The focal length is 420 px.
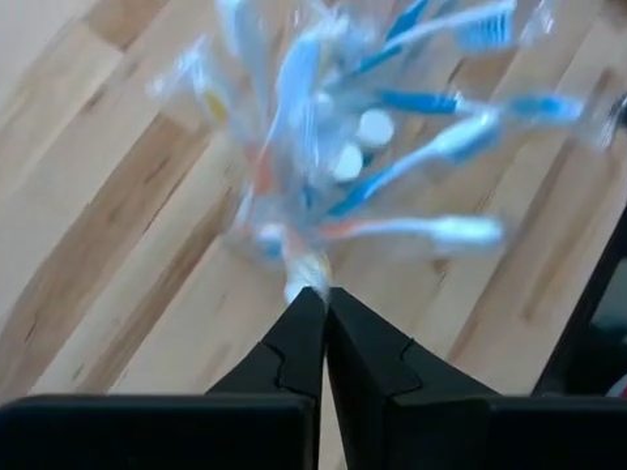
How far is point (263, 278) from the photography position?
12.86 inches

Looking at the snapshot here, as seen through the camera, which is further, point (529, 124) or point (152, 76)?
point (529, 124)

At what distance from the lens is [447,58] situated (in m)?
0.393

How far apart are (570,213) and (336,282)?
0.817ft

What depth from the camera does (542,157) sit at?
41.9cm

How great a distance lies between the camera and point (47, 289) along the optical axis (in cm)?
27.7

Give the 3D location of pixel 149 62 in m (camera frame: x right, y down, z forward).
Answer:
(-0.123, -0.130, 0.308)

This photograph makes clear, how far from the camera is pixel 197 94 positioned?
31.8 cm

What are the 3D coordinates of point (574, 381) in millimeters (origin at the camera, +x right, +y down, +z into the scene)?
(397, 225, 673)

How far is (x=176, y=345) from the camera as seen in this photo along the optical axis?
0.303m

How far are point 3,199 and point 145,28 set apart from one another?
16.1cm

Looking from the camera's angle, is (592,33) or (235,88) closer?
(235,88)

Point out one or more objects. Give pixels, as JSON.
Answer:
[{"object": "leaning toothbrush", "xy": [306, 273]}]

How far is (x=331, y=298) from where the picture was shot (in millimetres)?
98

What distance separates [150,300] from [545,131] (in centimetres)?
39.0

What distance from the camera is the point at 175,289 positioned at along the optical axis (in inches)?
12.01

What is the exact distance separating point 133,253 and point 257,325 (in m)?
0.107

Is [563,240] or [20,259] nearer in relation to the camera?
[20,259]
